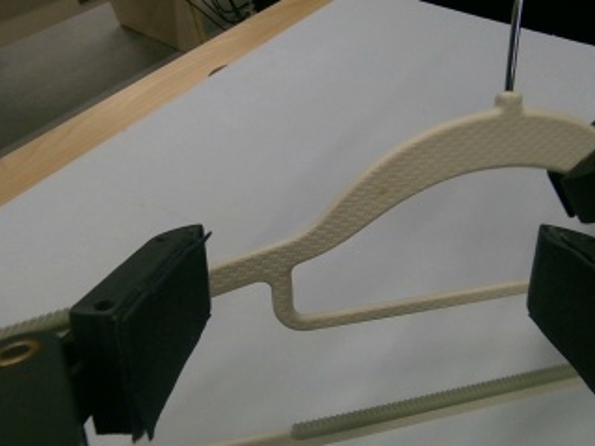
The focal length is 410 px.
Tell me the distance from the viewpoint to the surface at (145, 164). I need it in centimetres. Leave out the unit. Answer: 36
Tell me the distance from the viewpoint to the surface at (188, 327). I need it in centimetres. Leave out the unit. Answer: 9
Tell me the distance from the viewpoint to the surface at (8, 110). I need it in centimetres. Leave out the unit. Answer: 154
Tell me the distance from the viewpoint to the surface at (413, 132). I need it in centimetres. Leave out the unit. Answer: 36
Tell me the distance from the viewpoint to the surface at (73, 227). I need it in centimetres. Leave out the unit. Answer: 32
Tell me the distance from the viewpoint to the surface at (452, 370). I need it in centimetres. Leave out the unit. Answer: 22
